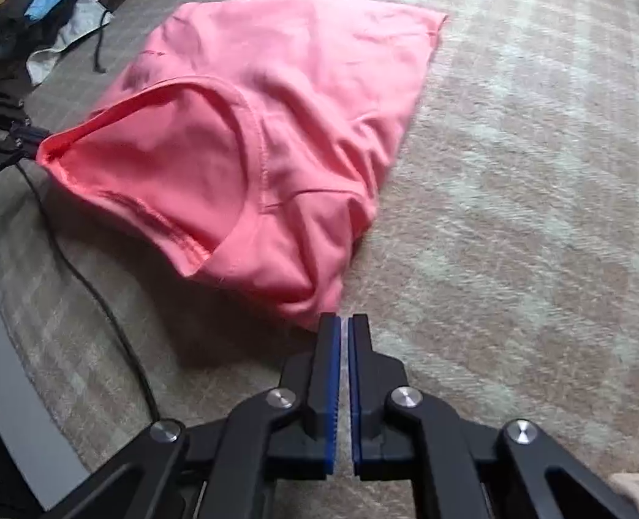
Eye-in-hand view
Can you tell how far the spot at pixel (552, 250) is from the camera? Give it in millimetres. 132
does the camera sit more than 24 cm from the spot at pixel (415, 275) No
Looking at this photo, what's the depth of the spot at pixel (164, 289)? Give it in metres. 0.174
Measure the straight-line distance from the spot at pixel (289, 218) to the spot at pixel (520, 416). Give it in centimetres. 11.6
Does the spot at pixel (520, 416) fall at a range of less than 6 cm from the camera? No
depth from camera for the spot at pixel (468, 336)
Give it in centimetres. 13.1
